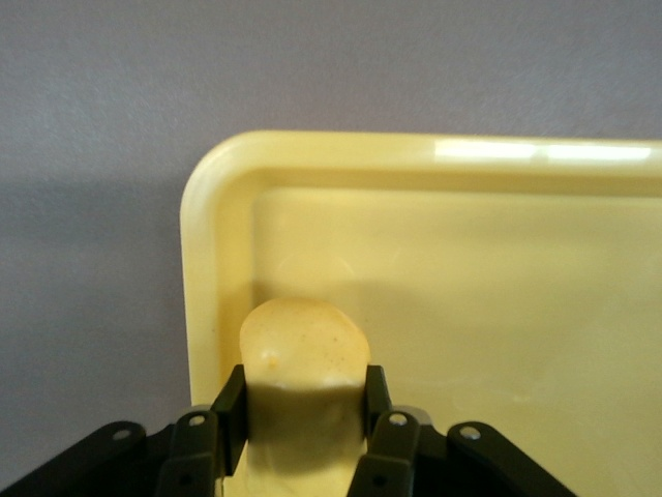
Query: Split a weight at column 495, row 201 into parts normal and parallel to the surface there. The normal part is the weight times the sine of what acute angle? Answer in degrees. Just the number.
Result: 83
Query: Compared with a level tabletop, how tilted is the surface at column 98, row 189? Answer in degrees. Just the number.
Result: 0
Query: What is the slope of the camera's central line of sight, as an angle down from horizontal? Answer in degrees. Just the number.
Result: 81
